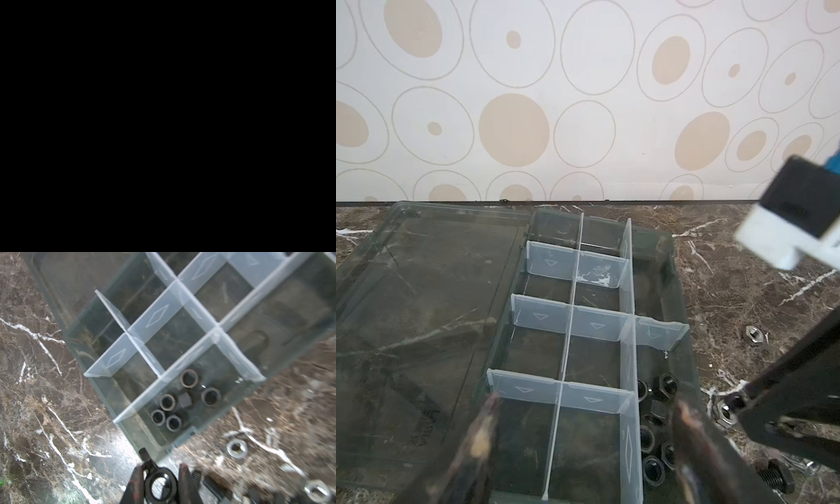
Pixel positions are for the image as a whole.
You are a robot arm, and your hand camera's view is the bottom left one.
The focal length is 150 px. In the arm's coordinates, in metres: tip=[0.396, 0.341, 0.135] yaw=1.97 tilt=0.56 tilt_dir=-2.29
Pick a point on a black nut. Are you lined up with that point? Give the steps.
Black nut: pixel (158, 501)
Where the gripper would land: (162, 474)
Gap right in the image ≈ 0.005 m (measured parallel to the ground, though from here the point appears left of the landing spot)
Gap up in the image ≈ -0.002 m
Image right, in the arm's axes = (cos(yaw), sin(yaw)) = (cos(1.97), sin(1.97)) = (-0.389, 0.921)
Image up, in the arm's axes = (-sin(yaw), cos(yaw)) = (-0.921, -0.389)
Move = gap right * image right + gap up * image up = 0.005 * (-0.389, 0.921) + (-0.002) * (-0.921, -0.389) = (0.000, 0.005) m
Target = tip + move = (0.396, 0.341) + (0.000, 0.005) = (0.396, 0.346) m
Distance to move = sqrt(0.000^2 + 0.005^2) = 0.005 m
Lined up (within 0.02 m)? 0.005 < 0.02, so yes
